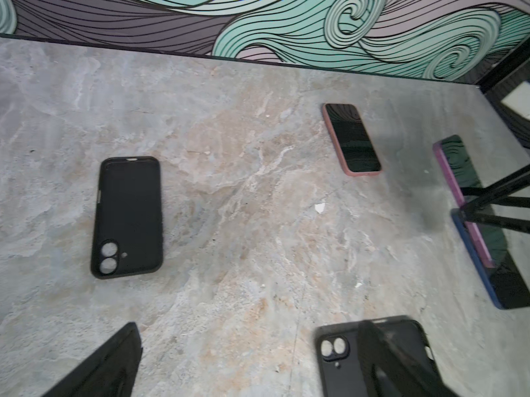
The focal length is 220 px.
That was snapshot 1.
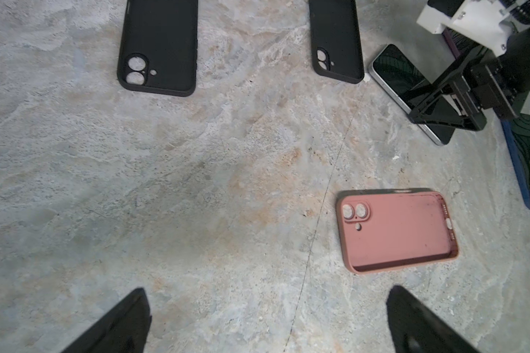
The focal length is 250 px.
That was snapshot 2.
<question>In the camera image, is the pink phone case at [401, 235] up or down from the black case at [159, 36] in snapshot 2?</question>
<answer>down</answer>
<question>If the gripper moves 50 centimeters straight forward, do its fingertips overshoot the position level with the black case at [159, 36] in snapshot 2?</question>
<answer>Yes.</answer>
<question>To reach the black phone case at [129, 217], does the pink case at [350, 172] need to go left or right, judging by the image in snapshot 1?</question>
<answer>left</answer>
